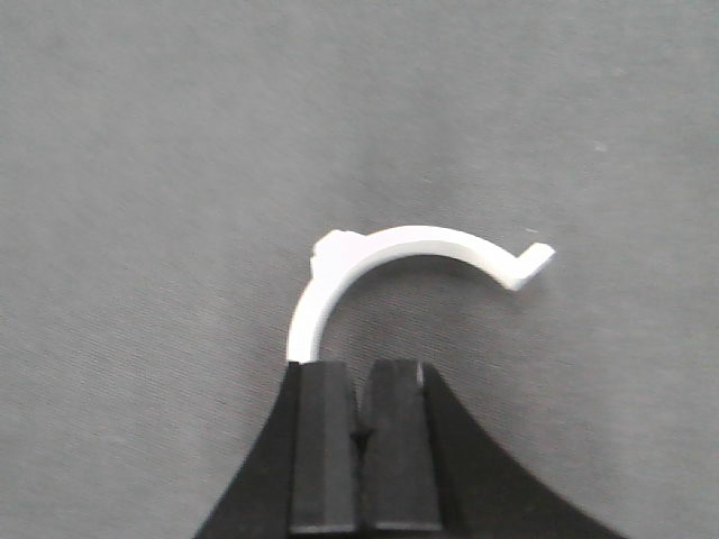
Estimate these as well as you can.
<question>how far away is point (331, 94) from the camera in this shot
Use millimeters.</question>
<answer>313 mm</answer>
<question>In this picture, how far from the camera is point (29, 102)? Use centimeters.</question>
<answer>32.9 cm</answer>
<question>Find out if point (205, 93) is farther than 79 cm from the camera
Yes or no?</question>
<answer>no</answer>
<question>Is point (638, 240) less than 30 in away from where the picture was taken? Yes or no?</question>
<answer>yes</answer>
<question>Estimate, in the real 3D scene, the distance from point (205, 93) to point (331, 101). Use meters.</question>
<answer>0.074 m</answer>
